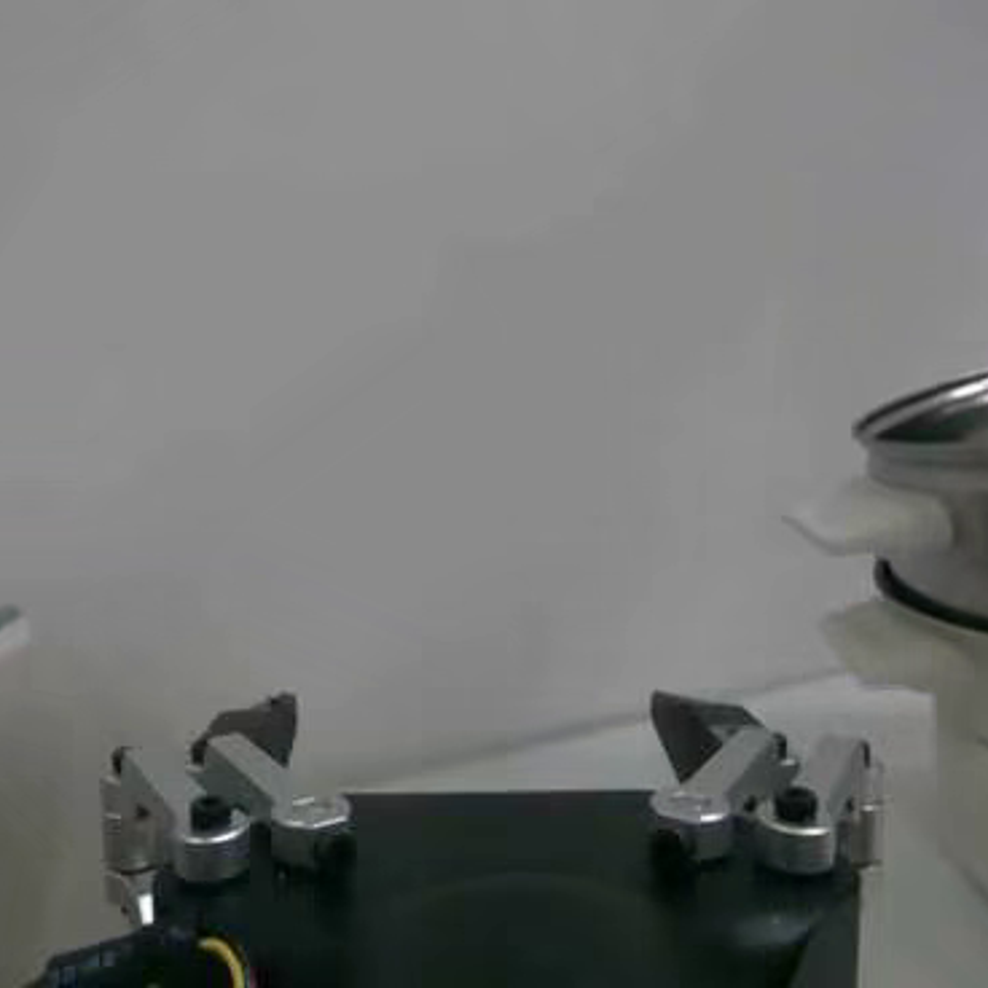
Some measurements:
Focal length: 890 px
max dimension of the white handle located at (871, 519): 6.8 centimetres
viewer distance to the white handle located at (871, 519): 35.4 centimetres
